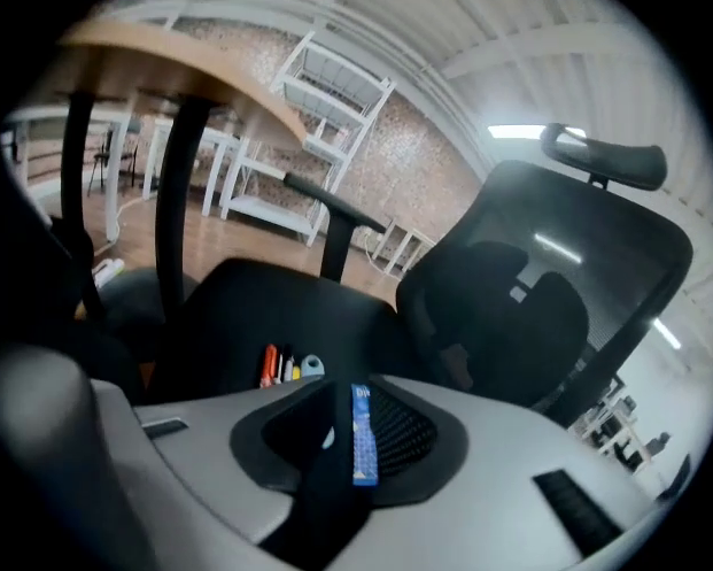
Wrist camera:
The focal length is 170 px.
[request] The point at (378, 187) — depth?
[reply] 213.9 cm
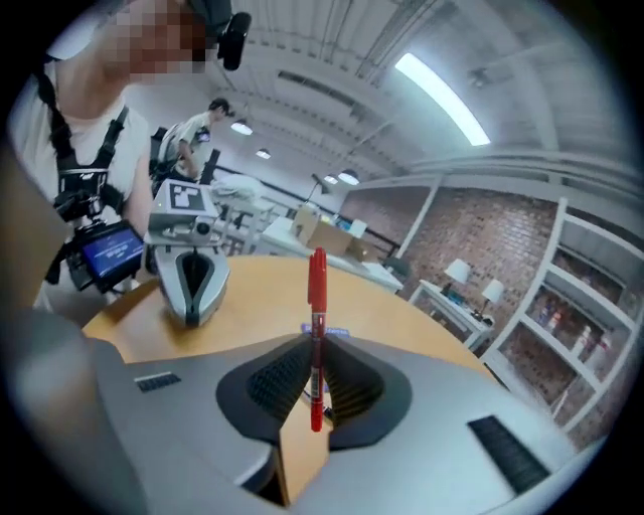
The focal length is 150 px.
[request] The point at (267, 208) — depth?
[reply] 119.1 cm
